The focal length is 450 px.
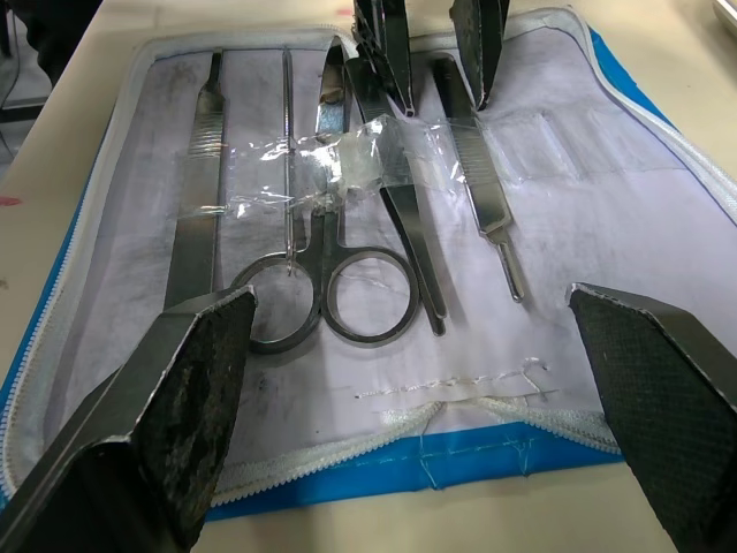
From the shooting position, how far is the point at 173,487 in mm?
61

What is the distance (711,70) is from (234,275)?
18.3 centimetres

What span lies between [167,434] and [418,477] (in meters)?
0.05

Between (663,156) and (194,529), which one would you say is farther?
(663,156)

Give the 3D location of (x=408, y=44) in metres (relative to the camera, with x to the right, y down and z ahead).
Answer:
(0.012, -0.072, 0.142)

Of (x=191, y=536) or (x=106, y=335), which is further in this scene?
(x=106, y=335)

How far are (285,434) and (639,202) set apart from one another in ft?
0.35

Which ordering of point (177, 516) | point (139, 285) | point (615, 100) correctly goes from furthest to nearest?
point (615, 100)
point (139, 285)
point (177, 516)

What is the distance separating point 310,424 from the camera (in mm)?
91

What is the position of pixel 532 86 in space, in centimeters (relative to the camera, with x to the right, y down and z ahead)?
(5.5, -6.3, 15.3)

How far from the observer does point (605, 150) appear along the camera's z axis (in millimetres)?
132

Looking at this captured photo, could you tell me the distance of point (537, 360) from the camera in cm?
9.7

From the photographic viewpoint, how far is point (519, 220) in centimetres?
11.7

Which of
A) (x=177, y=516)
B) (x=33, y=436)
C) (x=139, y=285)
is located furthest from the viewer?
(x=139, y=285)

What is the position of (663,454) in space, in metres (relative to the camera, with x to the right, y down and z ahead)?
(0.045, 0.028, 0.070)

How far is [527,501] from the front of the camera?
83mm

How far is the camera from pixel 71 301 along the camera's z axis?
10.1 cm

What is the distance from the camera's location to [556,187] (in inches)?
4.87

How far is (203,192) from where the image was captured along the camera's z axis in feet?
0.41

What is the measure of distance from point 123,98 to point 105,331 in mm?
86

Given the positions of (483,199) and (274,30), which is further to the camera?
(274,30)

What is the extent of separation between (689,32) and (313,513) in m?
0.23
